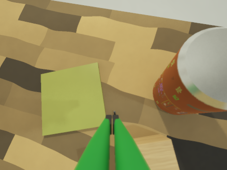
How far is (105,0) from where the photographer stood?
4.260 feet

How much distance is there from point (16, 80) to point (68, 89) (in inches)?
4.43

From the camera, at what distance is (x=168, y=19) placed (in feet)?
0.820

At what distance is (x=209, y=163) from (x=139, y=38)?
0.218 metres

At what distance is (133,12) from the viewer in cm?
123.1

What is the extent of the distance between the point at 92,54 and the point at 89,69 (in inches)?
1.26

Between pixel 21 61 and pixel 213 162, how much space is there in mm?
363

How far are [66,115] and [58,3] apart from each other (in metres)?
0.242

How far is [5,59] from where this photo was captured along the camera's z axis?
269mm

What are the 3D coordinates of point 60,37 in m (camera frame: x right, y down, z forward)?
(-0.108, -0.096, 0.267)

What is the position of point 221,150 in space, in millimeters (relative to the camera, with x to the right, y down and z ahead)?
(149, 90, 192)

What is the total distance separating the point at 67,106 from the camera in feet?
0.741

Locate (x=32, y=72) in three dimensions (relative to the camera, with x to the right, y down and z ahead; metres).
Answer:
(-0.157, -0.024, 0.254)

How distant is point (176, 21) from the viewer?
0.811 feet

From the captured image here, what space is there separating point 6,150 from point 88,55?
21.7 cm

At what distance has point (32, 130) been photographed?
0.226 meters

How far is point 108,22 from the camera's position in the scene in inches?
10.35

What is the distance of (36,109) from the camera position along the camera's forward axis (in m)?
0.235
